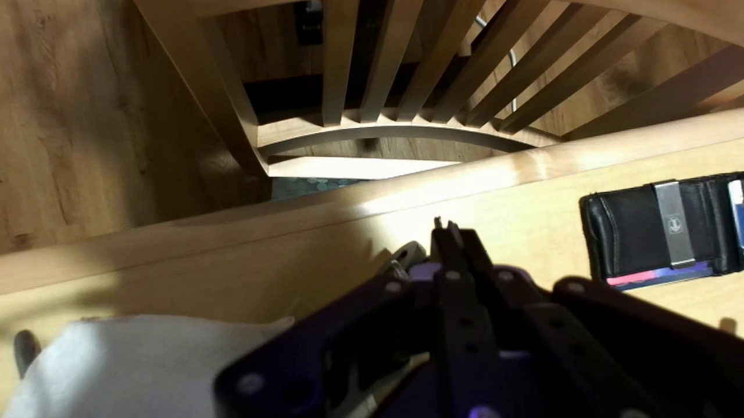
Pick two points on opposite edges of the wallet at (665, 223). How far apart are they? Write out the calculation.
Real size ≈ 7.2 cm
Edges: (660, 181), (671, 271)
Size in the image = √((671 - 660)² + (271 - 181)²) = 91 px
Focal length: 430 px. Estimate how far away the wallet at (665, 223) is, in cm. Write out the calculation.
Distance from the camera = focal length · real size / size in the image = 430 · 7.2 / 91 = 34.0 cm
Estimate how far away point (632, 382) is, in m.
0.08
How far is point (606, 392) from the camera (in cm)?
7.4
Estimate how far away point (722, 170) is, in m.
0.36
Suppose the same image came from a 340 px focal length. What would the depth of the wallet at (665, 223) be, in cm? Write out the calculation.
Distance from the camera = focal length · real size / size in the image = 340 · 7.2 / 91 = 26.9 cm
